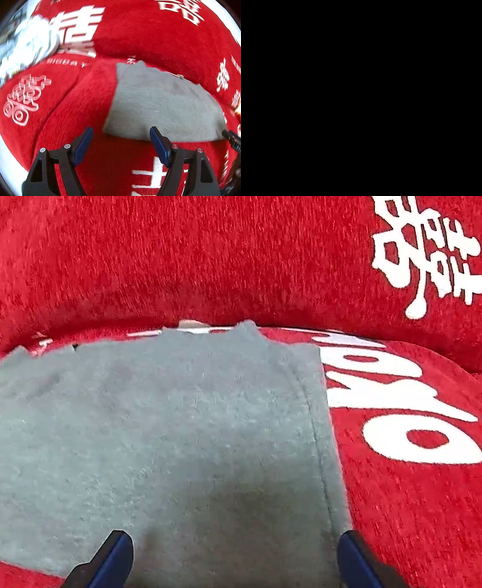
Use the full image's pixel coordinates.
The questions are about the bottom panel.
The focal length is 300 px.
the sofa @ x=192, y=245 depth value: 318 mm
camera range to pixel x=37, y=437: 184 mm
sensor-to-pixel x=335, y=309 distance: 354 mm
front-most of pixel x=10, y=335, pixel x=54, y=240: pixel x=54, y=240
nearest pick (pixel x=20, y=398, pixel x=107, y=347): pixel x=20, y=398
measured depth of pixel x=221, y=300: 359 mm
